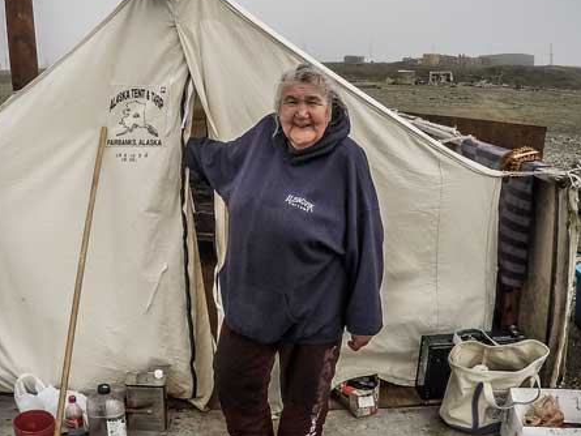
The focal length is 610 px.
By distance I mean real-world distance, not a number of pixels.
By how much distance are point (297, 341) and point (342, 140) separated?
3.06 feet

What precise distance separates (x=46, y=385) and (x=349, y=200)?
7.25 feet

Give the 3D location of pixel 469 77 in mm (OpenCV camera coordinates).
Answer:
(11586, -9157, 41297)

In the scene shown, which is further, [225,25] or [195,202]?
[195,202]

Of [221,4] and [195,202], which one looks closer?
[221,4]

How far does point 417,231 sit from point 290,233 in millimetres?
1325

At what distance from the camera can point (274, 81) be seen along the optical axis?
3466 millimetres

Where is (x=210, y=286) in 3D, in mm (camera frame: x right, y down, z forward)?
(-633, 541, 4805)

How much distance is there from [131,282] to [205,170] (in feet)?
2.96

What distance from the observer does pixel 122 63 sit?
3440mm

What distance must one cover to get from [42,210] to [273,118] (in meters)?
1.57

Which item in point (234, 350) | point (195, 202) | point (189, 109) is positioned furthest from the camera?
point (195, 202)

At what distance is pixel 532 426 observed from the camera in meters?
3.23

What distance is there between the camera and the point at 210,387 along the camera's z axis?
3.69m

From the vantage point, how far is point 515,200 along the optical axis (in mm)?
3863

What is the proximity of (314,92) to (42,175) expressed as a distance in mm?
1784

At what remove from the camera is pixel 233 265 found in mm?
2772

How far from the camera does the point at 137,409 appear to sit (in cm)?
339

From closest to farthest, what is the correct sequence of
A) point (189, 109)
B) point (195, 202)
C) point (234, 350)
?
point (234, 350)
point (189, 109)
point (195, 202)

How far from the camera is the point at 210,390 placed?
145 inches

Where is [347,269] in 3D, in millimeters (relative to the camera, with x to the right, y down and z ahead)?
(251, 229, 2751)

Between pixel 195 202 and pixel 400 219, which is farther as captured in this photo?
pixel 195 202

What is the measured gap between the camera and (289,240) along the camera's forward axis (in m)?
2.59
